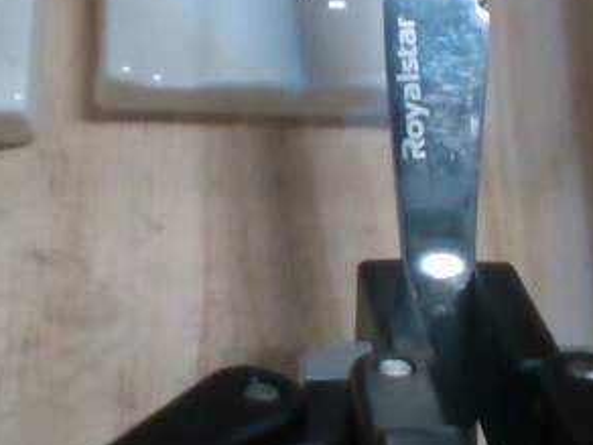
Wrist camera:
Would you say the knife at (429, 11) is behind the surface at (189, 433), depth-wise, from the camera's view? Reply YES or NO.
YES
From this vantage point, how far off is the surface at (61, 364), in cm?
That's 24 cm.
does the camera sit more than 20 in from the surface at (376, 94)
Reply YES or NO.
NO
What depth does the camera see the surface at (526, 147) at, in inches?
Estimated at 10 in.
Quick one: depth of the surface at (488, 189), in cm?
Its depth is about 26 cm.
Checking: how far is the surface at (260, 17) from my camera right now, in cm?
I'd estimate 24 cm.
